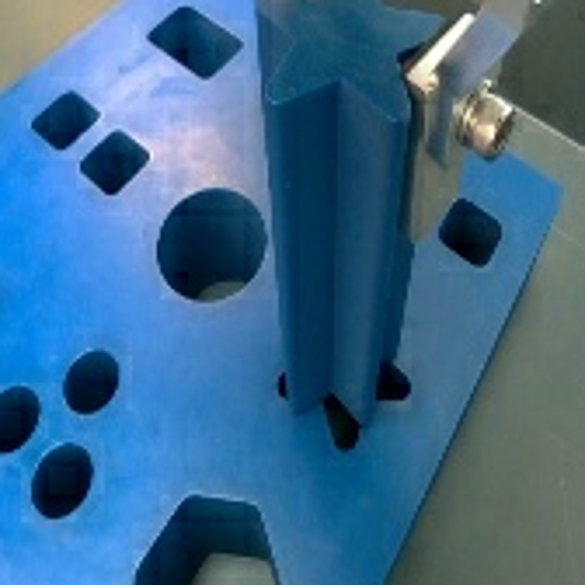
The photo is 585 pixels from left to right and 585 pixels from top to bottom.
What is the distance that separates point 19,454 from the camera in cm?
18.5

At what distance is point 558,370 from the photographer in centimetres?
24.6

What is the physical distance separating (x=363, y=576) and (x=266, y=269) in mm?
92

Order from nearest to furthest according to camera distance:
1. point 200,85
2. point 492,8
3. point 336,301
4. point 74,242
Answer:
1. point 492,8
2. point 336,301
3. point 74,242
4. point 200,85

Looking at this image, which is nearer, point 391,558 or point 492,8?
point 492,8

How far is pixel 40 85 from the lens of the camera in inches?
10.30

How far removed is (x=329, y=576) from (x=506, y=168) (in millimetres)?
153

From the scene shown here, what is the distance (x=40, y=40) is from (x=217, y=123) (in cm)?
17.8

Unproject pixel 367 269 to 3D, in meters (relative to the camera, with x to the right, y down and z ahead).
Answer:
(0.019, -0.004, 0.133)

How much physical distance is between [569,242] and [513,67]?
90mm

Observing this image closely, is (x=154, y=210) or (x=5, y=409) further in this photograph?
(x=154, y=210)

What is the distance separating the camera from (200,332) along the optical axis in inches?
7.96

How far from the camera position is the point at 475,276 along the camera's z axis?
211 millimetres

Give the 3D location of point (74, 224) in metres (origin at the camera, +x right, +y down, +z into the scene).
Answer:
(-0.087, -0.021, 0.226)

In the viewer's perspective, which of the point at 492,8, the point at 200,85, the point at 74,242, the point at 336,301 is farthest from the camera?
the point at 200,85

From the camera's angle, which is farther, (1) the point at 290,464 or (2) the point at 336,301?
(1) the point at 290,464

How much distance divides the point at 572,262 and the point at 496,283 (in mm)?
92

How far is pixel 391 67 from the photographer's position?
0.11 m

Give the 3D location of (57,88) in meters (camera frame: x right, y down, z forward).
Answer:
(-0.109, -0.071, 0.261)

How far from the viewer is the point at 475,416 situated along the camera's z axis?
238mm

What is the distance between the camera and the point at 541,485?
8.79 inches

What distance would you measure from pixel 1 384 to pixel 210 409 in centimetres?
7.2

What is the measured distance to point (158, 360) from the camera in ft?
0.65
